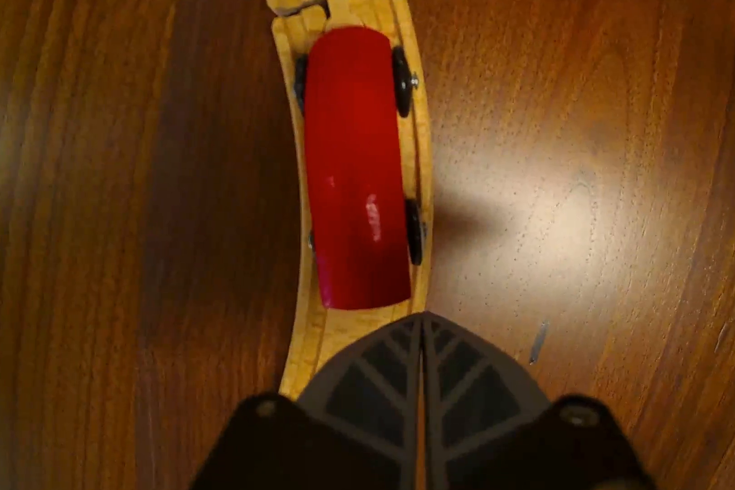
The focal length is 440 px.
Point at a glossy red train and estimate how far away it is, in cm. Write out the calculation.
Position in the image: (356, 168)
Edge pixels: (350, 25), (378, 307)
Size in the image = sqrt((378 - 350)^2 + (307 - 25)^2) = 283 px
Physical size ≈ 7.6 cm
Depth = focal length * physical size / size in the image = 440 * 7.6 / 283 = 11.8 cm
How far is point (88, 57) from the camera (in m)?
0.131
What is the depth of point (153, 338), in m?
0.146
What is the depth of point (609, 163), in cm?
14.7
